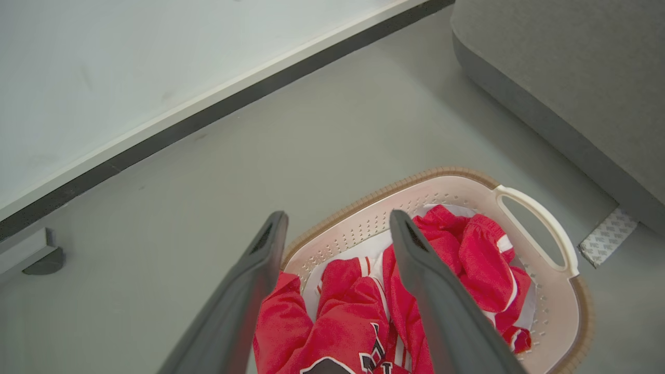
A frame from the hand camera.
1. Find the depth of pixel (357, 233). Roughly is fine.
35 cm
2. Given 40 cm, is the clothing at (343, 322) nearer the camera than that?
yes
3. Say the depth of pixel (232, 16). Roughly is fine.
44 cm
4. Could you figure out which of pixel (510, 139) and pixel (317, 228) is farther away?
pixel (510, 139)
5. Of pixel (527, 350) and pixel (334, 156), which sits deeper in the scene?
pixel (334, 156)
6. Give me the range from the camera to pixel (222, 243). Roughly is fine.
46 cm
